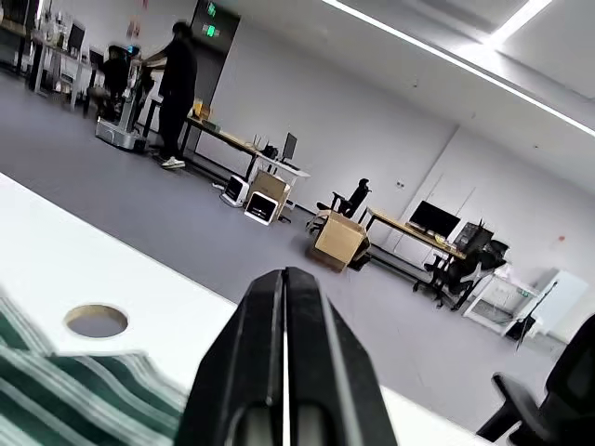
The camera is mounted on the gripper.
closer to camera: the point at <561, 386> or the point at <61, 299>?
Answer: point at <61, 299>
From where the camera stands, is the point at <328, 313> or the point at <99, 338> closer?
Answer: point at <328, 313>
the camera and the point at <271, 272> more than 50 millimeters apart? (yes/no)
Answer: Yes
Determine the additional camera distance of the point at <107, 342> over the point at <303, 306>. Measure in mm. A rough figure will do.
Answer: 179
How far is the point at <328, 313> located from the point at <561, 386>? Measure in mm. A rough figure will do.
Answer: 1107
